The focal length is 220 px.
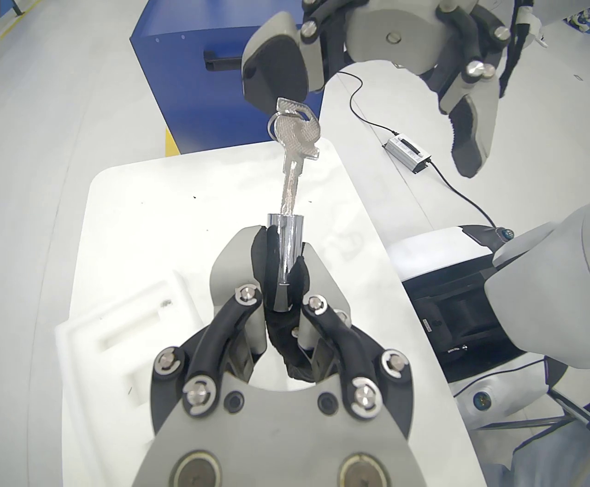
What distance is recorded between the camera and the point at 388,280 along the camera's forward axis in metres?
0.412

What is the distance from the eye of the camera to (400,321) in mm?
378

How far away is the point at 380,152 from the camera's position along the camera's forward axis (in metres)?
1.441

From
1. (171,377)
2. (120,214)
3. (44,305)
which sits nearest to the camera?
(171,377)

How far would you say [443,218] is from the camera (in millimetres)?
1223

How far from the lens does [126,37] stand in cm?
204.7

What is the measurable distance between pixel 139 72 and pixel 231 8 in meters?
1.934

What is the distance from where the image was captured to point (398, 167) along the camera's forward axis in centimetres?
138.5

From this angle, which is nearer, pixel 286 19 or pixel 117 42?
pixel 286 19

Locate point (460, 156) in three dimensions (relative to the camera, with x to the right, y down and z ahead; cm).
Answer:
(9.3, -4.8, 11.1)

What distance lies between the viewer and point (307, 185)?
1.668 ft

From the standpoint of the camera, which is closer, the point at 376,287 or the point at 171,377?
the point at 171,377

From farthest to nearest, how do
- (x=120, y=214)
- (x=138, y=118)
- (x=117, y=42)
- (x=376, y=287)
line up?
(x=117, y=42), (x=138, y=118), (x=120, y=214), (x=376, y=287)

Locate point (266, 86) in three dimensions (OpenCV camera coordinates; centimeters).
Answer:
(-1.0, -9.4, 12.5)

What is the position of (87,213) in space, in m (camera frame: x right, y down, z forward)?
(-0.421, -0.074, 0.457)

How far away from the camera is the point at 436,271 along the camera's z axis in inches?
27.73

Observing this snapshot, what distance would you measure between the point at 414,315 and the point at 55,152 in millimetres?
2108

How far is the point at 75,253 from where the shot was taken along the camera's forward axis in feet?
3.412

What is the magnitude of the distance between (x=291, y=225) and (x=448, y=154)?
6.100 ft

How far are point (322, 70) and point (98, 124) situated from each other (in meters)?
2.003

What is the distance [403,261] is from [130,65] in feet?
8.570

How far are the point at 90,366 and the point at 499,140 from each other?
2.485 meters

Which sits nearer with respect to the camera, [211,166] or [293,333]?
[293,333]
